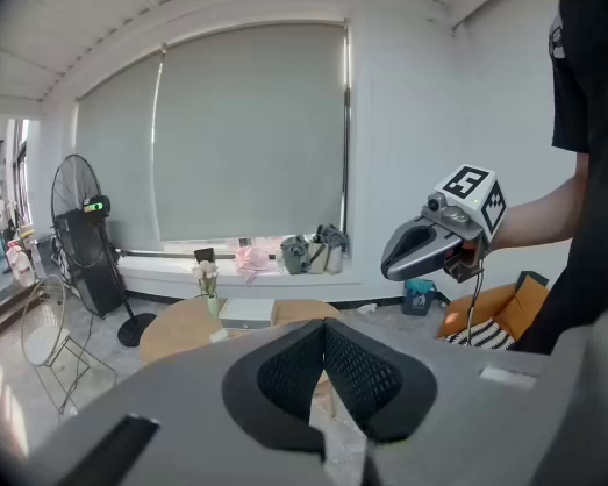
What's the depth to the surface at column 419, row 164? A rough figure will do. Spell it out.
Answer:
Forty-two inches.
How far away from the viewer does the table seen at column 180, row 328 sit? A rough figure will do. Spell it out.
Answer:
Thirty inches.
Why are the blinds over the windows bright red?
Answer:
They aren't red; they're grey.
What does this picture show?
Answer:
A gripper's view of a bright room with covered windows, a round wooden table, a fan, and a person holding another gripper device.
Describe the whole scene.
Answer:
The room has white walls and large windows covered by grey blinds, with bundles of fabric on the sill. A round wooden table with a vase of flowers and a white box stands in the middle, with a fan and a wire-framed chair to the left. On the right, a person in dark clothes holds a gripper with black and white markers, near an orange chair.
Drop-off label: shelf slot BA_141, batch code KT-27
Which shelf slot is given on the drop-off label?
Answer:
BA_141
